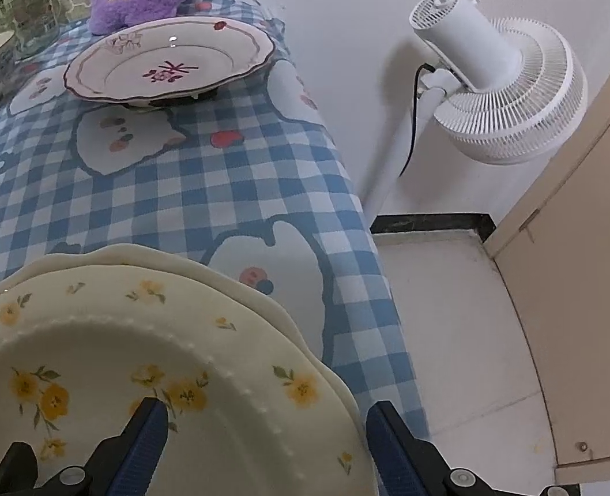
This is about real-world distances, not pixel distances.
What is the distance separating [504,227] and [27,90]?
129.0cm

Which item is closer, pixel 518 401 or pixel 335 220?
pixel 335 220

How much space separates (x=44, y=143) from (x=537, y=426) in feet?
4.388

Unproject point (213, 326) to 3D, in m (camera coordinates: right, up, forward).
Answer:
(-0.031, -0.027, 0.117)

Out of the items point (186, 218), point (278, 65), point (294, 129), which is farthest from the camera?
point (278, 65)

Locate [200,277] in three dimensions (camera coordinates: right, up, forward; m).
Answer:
(-0.040, -0.011, 0.132)

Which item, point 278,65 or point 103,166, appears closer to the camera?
point 103,166

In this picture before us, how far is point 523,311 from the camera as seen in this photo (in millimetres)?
1050

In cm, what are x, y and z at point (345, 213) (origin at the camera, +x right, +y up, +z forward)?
(2.4, 2.1, 21.0)

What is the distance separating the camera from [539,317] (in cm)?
97.1

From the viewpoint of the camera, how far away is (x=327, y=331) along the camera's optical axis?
16.6cm

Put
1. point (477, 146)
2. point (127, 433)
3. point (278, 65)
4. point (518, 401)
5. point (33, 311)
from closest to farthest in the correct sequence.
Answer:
point (127, 433) → point (33, 311) → point (278, 65) → point (477, 146) → point (518, 401)

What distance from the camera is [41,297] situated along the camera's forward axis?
11.2 centimetres

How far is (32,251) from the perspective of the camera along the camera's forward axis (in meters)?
0.166

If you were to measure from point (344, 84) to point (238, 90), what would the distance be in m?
0.438

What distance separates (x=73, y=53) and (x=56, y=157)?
0.711ft

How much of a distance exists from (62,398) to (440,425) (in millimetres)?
977

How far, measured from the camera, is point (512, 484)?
30.04 inches

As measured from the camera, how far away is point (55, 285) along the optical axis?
0.116 m

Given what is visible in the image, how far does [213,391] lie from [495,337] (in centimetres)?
114.9

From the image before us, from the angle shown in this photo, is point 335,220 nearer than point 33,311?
No

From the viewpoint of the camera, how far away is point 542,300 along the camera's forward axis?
963 millimetres

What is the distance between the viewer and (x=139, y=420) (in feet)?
0.279
